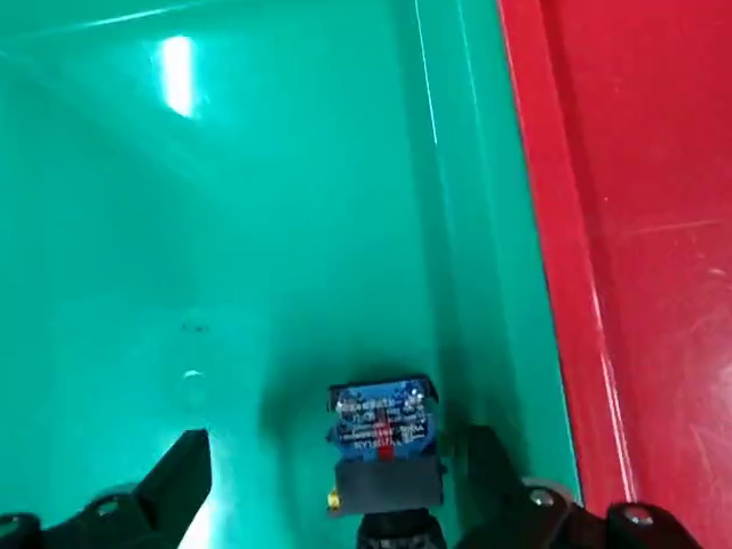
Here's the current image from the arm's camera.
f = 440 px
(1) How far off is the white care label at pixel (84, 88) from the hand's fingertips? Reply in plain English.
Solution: I don't see a white care label.
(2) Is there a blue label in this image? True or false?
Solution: true
